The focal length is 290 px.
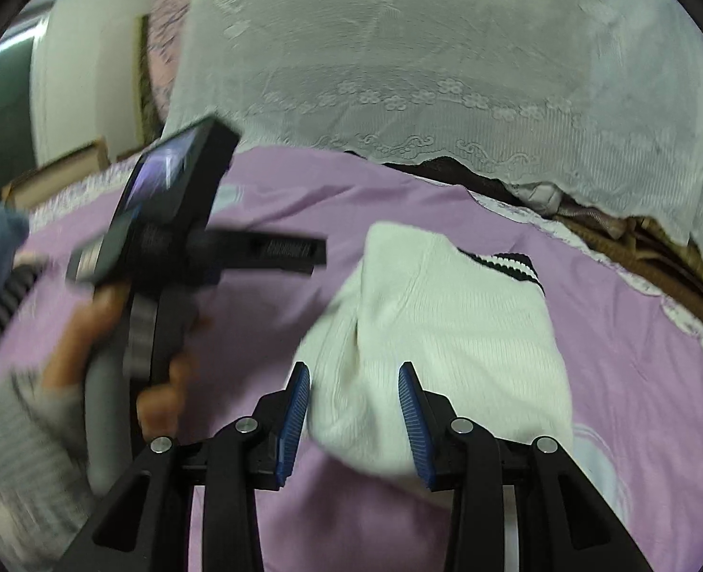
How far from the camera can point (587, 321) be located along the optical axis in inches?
9.98

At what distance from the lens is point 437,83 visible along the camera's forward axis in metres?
0.469

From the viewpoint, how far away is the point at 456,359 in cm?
15.8

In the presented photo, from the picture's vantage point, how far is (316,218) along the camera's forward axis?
0.371m

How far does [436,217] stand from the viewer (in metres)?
0.400

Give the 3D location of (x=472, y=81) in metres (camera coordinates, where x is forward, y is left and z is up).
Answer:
(0.432, -0.234, 0.403)

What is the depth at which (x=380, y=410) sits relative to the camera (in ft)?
0.449

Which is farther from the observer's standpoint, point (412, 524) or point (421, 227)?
point (421, 227)

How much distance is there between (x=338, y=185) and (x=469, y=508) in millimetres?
421

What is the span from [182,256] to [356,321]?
0.113 m

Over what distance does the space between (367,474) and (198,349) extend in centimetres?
16.3

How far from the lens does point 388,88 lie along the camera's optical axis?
519 mm

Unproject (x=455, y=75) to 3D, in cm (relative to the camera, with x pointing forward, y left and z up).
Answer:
(44.1, -20.4, 42.0)

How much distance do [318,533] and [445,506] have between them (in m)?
0.074

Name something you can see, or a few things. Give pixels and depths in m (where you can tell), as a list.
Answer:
- small white knit sweater [447, 334]: 0.175 m
- purple bedspread [637, 377]

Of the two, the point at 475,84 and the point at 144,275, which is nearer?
the point at 144,275

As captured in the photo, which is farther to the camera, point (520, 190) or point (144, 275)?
point (520, 190)

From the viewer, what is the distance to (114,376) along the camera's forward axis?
0.097m
